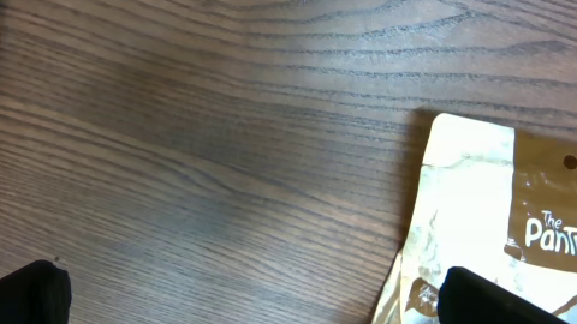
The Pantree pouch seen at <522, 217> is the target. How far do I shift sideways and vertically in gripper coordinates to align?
5.3 in to the right; 1.7 in down
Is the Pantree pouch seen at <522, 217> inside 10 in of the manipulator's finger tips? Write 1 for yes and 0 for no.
1
